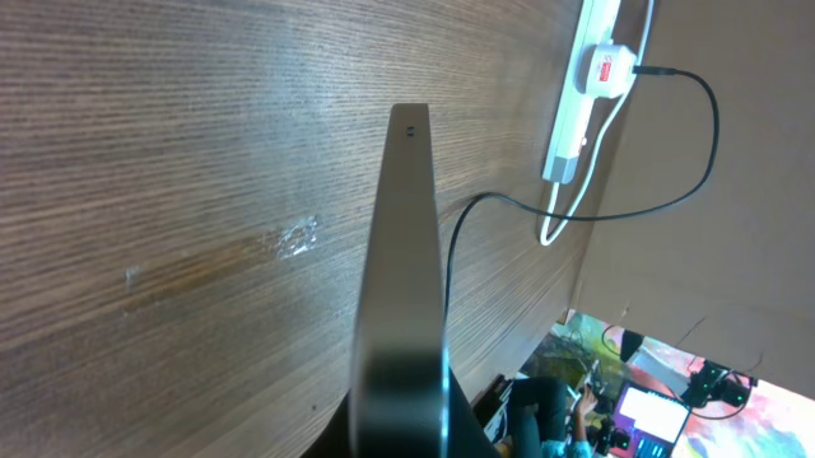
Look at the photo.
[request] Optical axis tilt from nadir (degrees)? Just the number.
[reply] 58
